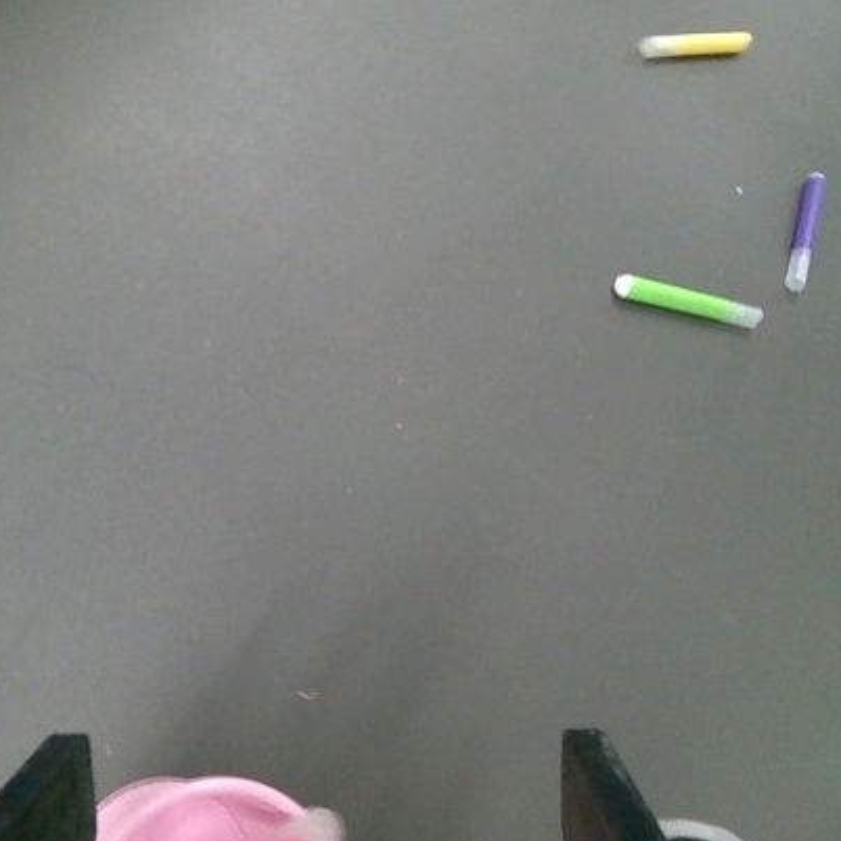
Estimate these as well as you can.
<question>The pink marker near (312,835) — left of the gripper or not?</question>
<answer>yes</answer>
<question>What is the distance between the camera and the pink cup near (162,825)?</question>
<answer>Relative to the camera, the pink cup near (162,825) sits at a depth of 32.3 cm.</answer>
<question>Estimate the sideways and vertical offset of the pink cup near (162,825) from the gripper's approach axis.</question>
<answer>To center the pink cup near (162,825) on the tool axis, the gripper moves 7.7 cm to the left and 9.0 cm down.</answer>
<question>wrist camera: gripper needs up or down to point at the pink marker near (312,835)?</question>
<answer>The gripper, to aim squarely at the pink marker near (312,835), must move in the image down.</answer>
